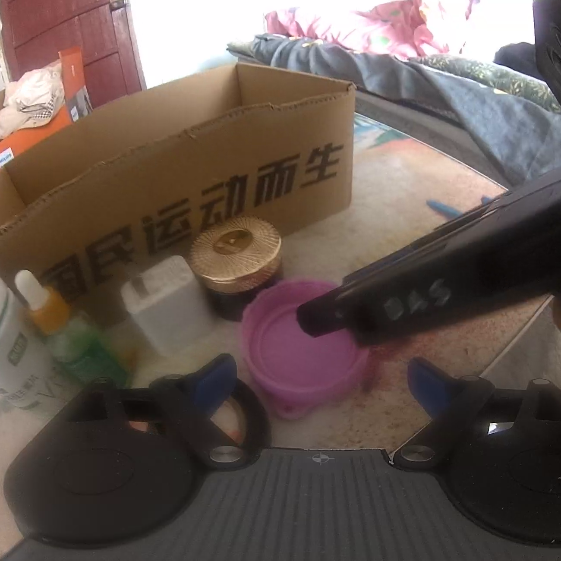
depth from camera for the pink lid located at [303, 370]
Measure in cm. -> 15.5
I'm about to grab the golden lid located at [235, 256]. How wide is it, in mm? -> 53
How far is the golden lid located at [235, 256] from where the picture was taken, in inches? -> 6.9
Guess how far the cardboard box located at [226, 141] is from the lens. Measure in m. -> 0.167
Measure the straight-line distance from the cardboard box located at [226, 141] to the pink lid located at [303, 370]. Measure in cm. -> 13.3
